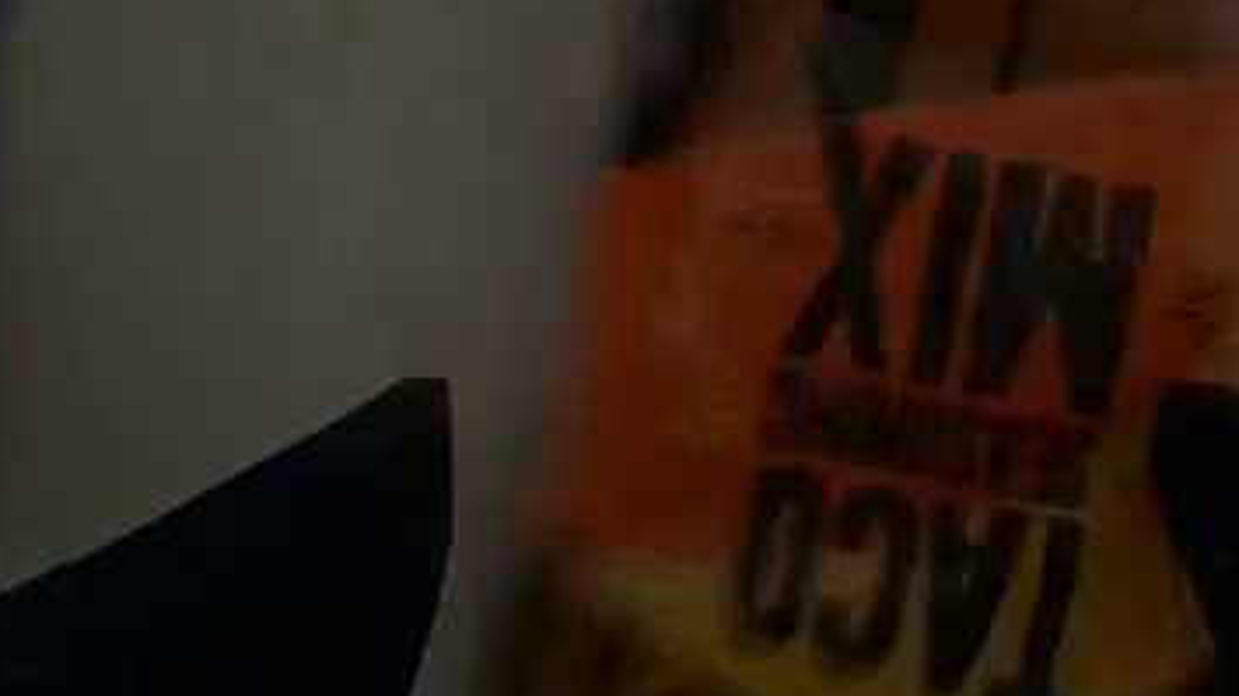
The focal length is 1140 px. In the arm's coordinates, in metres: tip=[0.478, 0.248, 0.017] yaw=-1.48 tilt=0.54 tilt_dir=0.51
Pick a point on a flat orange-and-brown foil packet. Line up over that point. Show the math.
Flat orange-and-brown foil packet: at (992, 368)
Where the gripper would land: (832, 418)
Error right in the image ≈ 0.015 m
Error up in the image ≈ 0.005 m
Image right, in the arm's axes = (cos(yaw), sin(yaw)) = (cos(-1.48), sin(-1.48)) = (0.091, -0.996)
Image up, in the arm's axes = (-sin(yaw), cos(yaw)) = (0.996, 0.091)
Move = error right * image right + error up * image up = 0.015 * (0.091, -0.996) + 0.005 * (0.996, 0.091) = (0.006, -0.014) m
Goal = tip + move = (0.478, 0.248) + (0.006, -0.014) = (0.484, 0.234) m
Distance to move = sqrt(0.006^2 + (-0.014)^2) = 0.015 m
Already lined up (within 0.02 m)? 0.015 < 0.02, so yes
